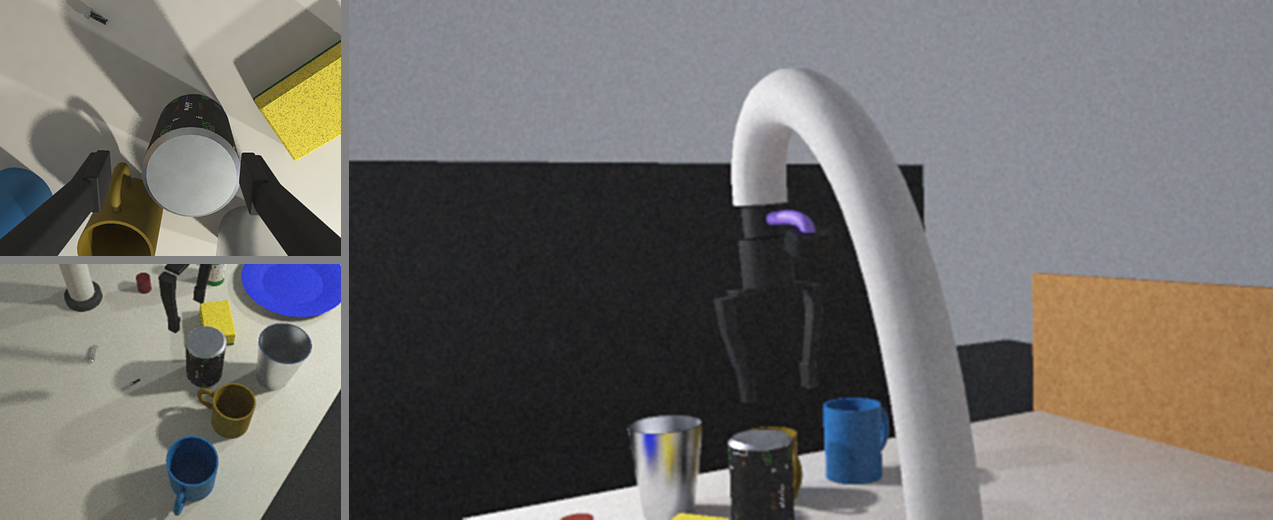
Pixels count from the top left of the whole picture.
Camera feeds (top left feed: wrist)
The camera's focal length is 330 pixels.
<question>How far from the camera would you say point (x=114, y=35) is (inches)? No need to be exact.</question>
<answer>About 13 in.</answer>
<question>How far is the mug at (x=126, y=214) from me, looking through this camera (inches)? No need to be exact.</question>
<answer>About 12 in.</answer>
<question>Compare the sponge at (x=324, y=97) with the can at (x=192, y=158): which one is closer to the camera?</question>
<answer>The can.</answer>
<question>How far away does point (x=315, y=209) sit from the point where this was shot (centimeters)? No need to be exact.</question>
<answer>About 36 cm.</answer>
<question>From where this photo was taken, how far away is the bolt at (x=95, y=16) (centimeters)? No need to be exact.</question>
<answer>About 31 cm.</answer>
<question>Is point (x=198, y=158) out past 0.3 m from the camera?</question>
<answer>No.</answer>
